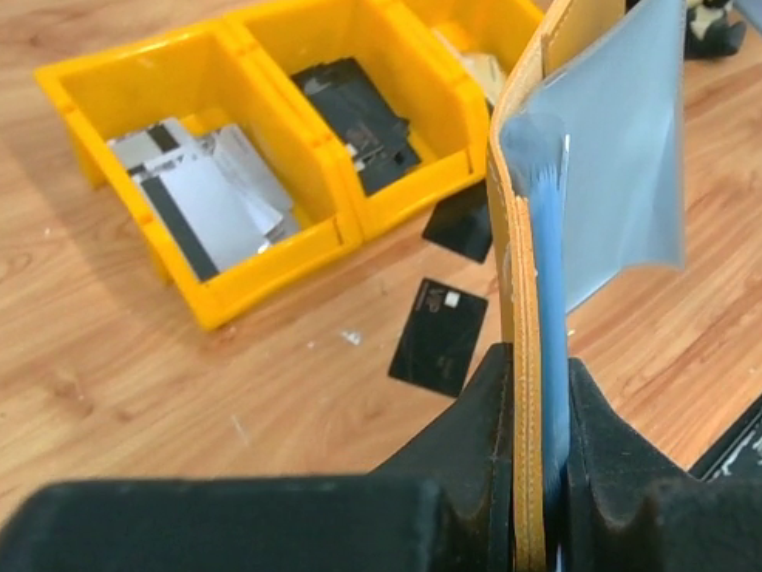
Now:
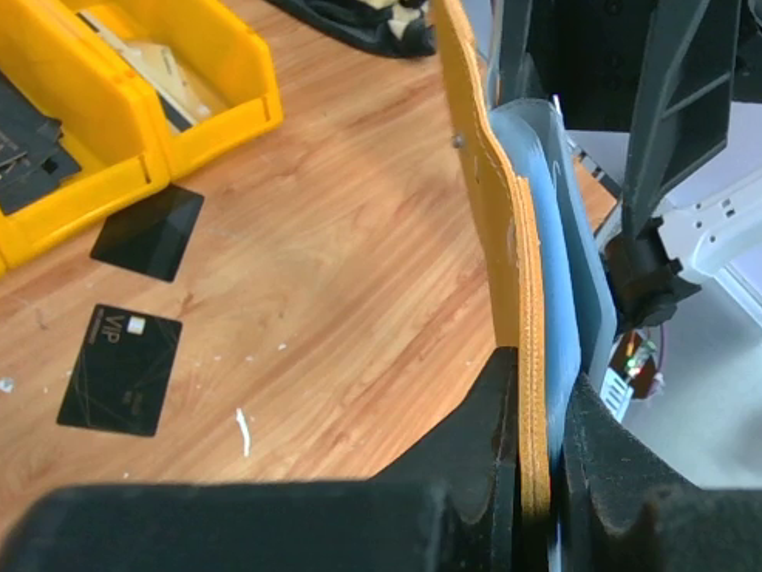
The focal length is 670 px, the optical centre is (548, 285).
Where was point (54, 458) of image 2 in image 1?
[384, 405]
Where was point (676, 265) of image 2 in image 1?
out of view
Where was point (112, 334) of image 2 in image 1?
[432, 305]
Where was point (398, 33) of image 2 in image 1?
[699, 33]
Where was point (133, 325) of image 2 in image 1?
[450, 299]
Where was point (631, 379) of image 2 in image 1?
out of view
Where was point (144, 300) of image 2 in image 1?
[459, 278]
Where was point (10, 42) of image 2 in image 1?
[379, 56]
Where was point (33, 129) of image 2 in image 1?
[389, 127]
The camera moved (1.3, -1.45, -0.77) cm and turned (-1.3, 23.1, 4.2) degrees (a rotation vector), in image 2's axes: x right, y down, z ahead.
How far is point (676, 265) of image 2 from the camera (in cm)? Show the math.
In image 1: out of view, so can't triangulate
Estimated depth: about 59.9 cm
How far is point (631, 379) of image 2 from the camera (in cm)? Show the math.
In image 1: out of view, so can't triangulate
Estimated depth: about 72.1 cm
